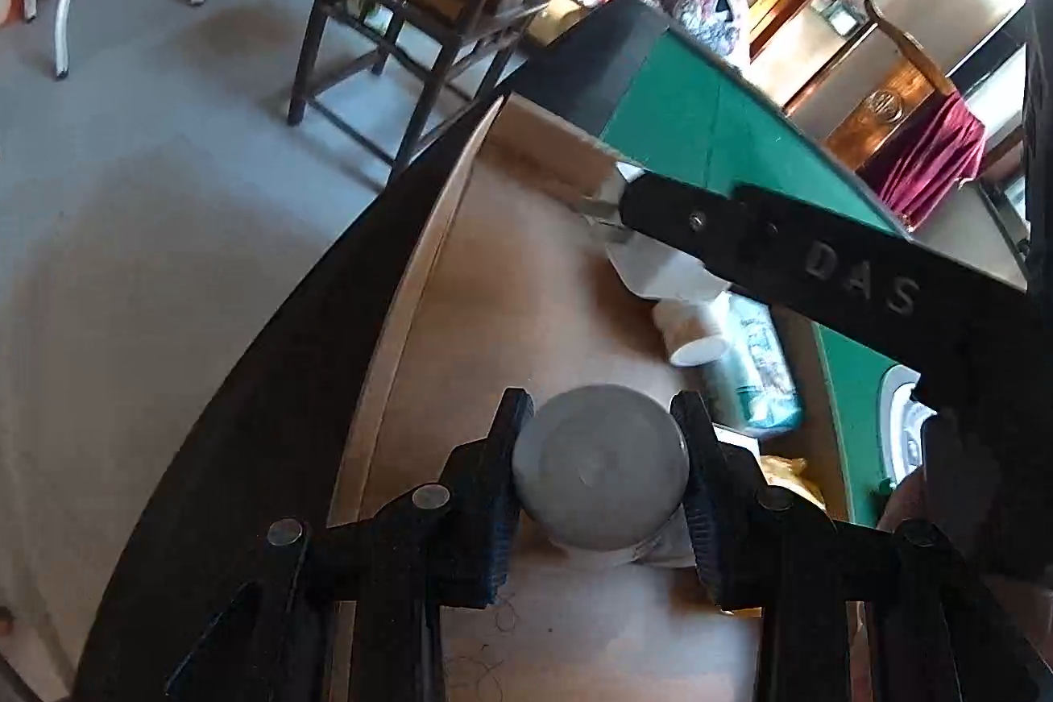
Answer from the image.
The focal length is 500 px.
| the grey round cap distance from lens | 0.090 metres |
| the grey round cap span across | 0.034 metres |
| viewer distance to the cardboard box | 0.125 metres |
